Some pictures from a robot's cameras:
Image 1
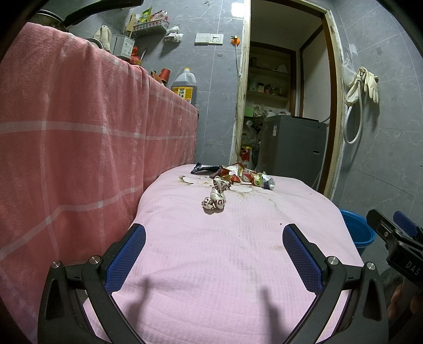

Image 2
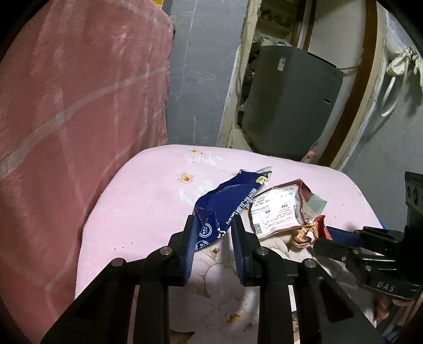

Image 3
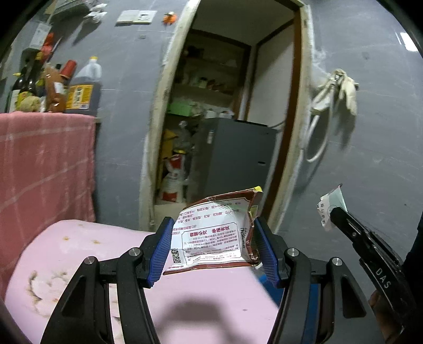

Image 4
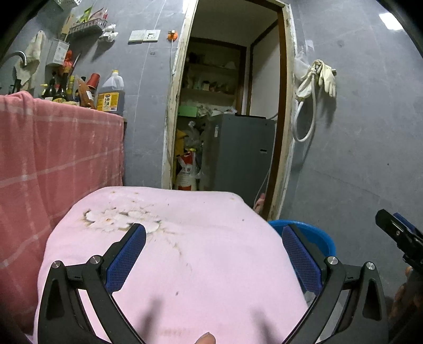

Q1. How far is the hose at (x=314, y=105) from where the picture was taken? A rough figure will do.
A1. 0.73 meters

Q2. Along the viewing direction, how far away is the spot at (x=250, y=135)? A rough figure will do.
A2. 1.24 meters

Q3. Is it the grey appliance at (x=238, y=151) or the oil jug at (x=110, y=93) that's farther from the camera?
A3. the grey appliance

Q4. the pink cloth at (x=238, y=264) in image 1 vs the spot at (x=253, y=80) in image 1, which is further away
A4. the spot at (x=253, y=80) in image 1

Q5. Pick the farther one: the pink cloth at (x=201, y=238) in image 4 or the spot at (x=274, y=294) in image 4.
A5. the pink cloth at (x=201, y=238) in image 4

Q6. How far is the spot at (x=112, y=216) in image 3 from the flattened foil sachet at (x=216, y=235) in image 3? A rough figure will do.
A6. 0.71 meters

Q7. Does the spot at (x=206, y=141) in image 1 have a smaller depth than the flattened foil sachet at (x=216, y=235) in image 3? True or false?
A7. false

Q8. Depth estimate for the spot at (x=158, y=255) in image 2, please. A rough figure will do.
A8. 0.07 meters

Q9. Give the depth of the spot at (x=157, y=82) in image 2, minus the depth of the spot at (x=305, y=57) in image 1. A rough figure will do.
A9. -1.12 meters

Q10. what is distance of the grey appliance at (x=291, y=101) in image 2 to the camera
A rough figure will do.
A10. 0.84 meters

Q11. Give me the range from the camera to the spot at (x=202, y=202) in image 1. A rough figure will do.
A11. 0.28 meters

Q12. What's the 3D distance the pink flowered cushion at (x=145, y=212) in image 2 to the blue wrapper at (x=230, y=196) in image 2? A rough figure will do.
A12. 0.08 meters

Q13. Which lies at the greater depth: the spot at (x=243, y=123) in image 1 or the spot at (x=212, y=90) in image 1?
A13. the spot at (x=243, y=123) in image 1

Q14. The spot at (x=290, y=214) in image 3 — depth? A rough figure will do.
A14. 0.88 meters

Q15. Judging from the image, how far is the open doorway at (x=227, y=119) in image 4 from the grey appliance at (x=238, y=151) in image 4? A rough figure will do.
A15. 0.26 meters

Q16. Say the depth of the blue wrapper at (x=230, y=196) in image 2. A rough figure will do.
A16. 0.15 meters

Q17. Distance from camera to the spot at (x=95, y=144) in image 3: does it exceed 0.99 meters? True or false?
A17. false

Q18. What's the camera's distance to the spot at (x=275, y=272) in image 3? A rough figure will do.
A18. 0.06 meters

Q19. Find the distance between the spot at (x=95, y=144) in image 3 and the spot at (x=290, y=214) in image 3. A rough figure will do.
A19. 1.06 meters

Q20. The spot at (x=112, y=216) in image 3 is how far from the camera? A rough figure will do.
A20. 0.62 meters

